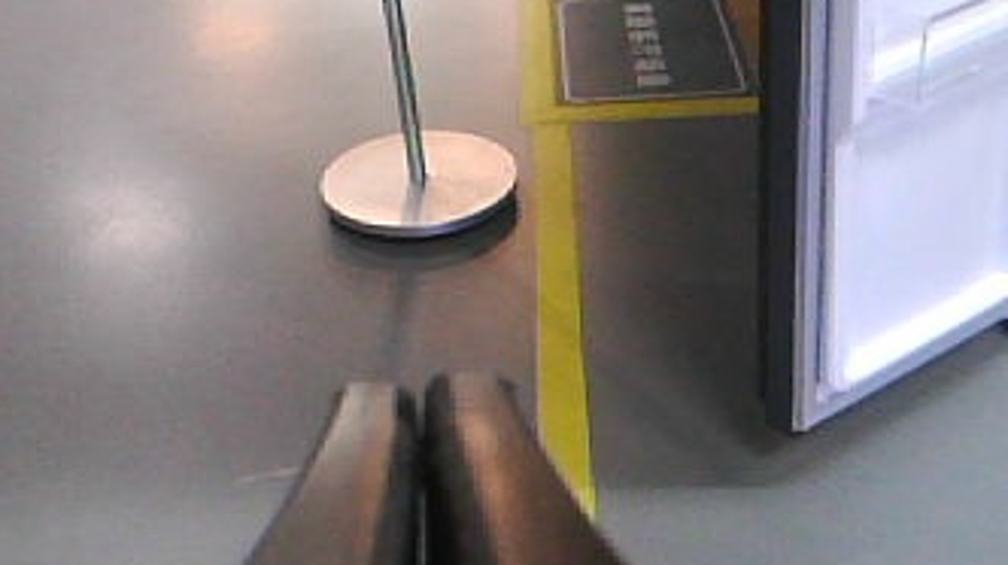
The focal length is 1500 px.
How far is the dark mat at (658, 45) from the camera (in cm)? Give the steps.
Physical size ≈ 28.7 cm
Endpoints: (559, 48), (735, 43)
Size in the image = √((735 - 559)² + (48 - 43)²) = 176 px
Depth = focal length · physical size / size in the image = 1500 · 28.7 / 176 = 244.6 cm
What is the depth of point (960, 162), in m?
1.46
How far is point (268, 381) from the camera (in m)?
1.72
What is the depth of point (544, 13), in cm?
265.5
